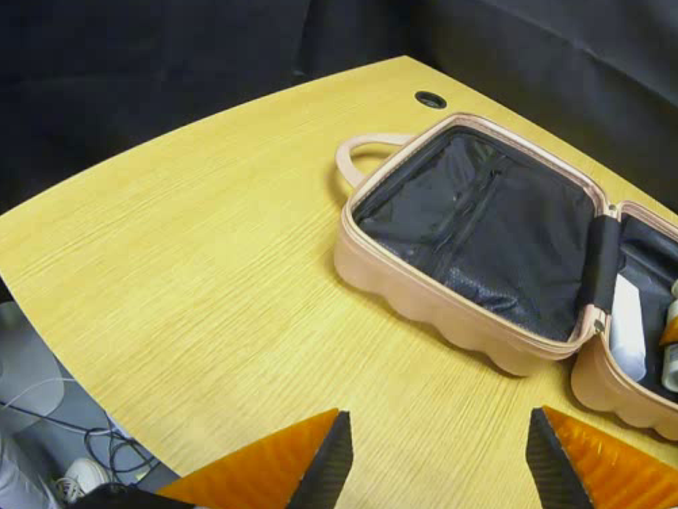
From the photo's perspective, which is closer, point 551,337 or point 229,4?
point 551,337

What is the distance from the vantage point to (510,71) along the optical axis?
624mm

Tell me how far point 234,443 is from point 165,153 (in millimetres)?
299

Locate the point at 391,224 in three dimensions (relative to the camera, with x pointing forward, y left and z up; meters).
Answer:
(0.325, -0.040, 0.026)

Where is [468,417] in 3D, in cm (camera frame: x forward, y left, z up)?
(28.4, -8.8, -13.7)

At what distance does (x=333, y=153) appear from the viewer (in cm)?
45.3

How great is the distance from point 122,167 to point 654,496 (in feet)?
1.439

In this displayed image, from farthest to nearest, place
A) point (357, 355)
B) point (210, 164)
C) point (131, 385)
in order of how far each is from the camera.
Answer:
point (210, 164)
point (357, 355)
point (131, 385)

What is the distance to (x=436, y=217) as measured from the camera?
1.140 ft

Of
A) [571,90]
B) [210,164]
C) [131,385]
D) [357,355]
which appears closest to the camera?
[131,385]

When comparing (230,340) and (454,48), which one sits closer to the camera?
(230,340)

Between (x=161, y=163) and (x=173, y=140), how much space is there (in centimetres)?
4.0

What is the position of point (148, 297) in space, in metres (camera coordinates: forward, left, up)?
(0.292, 0.142, -0.035)

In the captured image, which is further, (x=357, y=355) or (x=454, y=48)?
(x=454, y=48)

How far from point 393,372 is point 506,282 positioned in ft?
0.388

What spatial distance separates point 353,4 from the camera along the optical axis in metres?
0.704

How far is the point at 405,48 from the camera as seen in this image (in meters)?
0.724

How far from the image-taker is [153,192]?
0.356 meters

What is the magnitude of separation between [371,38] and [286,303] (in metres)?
0.679

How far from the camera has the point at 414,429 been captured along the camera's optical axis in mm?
271

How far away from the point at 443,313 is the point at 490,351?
0.052 meters

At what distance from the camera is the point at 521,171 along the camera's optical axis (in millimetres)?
446

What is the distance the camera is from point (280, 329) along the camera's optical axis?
11.94 inches
